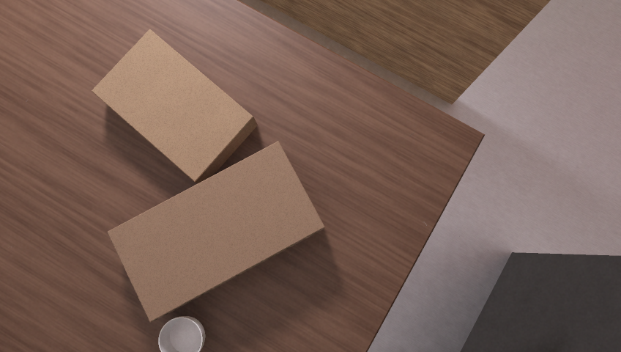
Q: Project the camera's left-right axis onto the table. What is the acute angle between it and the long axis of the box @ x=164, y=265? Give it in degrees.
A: 28
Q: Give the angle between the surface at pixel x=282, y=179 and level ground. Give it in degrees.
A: 0
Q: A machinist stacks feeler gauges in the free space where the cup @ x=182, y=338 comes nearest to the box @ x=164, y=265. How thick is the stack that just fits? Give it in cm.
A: 0.8
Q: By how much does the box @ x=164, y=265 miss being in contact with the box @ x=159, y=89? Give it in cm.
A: 0.4
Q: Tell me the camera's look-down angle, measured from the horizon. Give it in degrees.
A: 82
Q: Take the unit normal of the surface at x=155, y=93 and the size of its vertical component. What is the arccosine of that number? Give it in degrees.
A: 0
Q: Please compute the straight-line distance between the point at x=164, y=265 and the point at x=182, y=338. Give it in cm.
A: 8.9
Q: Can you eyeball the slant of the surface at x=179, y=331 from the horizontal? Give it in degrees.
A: 0
